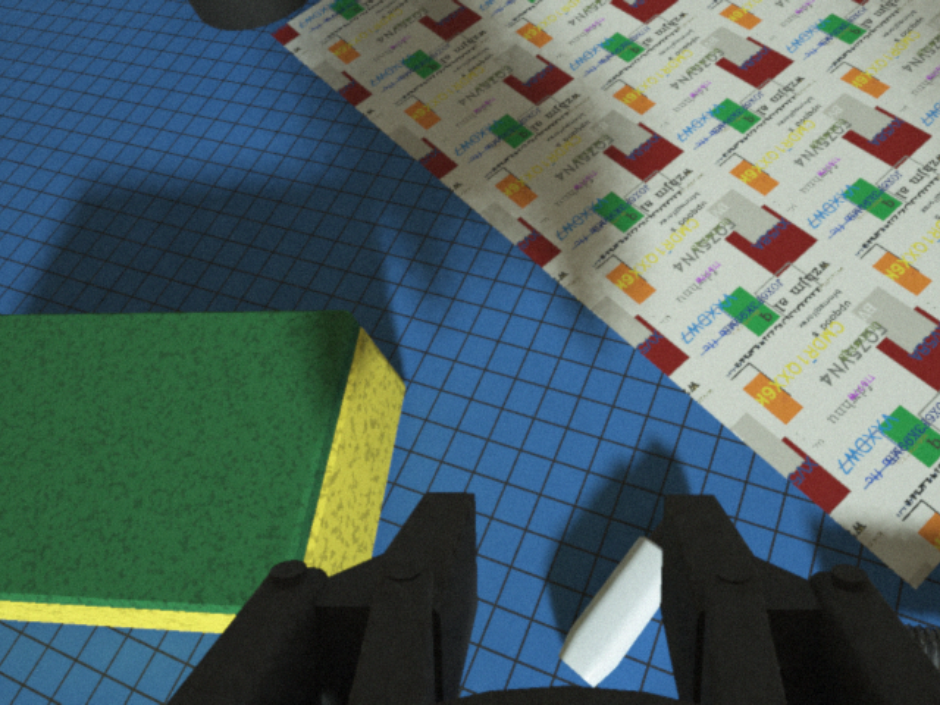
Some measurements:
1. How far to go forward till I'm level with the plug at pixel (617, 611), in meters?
~0.023 m
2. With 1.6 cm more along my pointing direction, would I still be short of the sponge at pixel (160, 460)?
yes
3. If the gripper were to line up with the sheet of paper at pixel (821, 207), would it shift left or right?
right
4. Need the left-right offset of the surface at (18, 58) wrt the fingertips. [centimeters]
left: 23.3 cm
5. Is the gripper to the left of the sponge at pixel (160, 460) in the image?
no
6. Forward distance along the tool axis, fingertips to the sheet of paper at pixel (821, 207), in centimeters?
~10.2 cm
